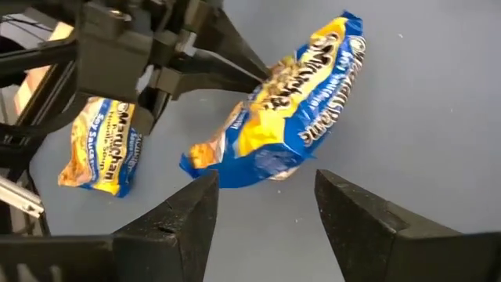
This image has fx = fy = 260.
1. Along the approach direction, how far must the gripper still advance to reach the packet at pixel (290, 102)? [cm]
The packet at pixel (290, 102): 3.1 centimetres.
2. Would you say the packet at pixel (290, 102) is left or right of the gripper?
Right, judging by the image.
